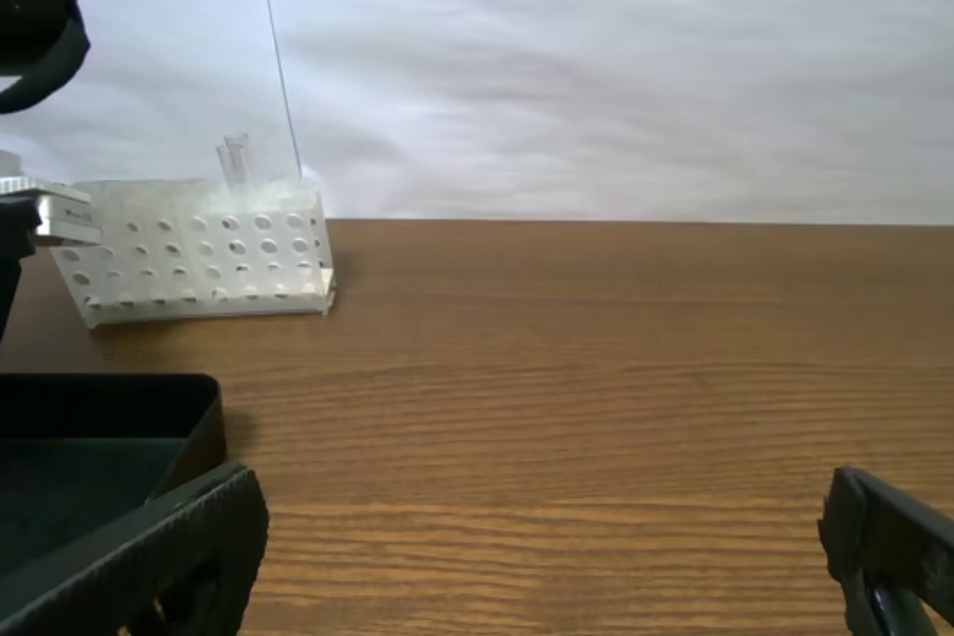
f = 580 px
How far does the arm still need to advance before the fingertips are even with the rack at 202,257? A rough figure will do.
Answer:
The axial distance from the jaws to the rack at 202,257 is 32 centimetres.
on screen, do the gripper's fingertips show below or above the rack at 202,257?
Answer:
The gripper's fingertips appear below the rack at 202,257 in the photo.
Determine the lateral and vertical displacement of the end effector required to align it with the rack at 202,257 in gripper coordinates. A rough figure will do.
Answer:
Aligning the claw with the rack at 202,257 in the end effector's frame takes 25 centimetres to the left and 8 centimetres down.
